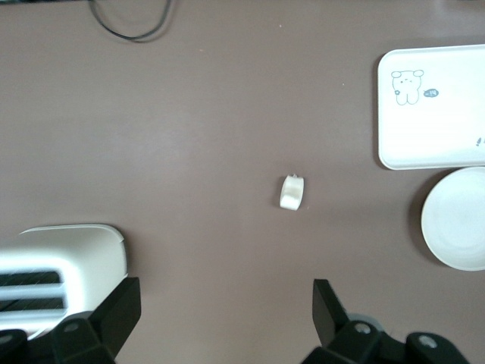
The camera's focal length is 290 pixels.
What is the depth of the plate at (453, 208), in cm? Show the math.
Actual span ≈ 18.4 cm
Edges: (453, 172), (453, 267)
Apparent span = 267 - 172 = 95 px
Distance = focal length · actual span / apparent span = 290 · 18.4 / 95 = 56.2 cm
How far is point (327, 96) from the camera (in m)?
0.559
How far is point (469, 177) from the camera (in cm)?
56.0
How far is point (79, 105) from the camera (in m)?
0.572
